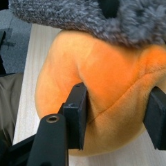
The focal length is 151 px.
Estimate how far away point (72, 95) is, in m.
0.08
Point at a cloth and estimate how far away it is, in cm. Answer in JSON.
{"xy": [91, 14], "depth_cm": 10.3}
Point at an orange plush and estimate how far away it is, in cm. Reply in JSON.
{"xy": [115, 69], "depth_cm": 8.2}
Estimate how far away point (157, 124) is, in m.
0.07
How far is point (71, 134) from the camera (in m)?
0.07
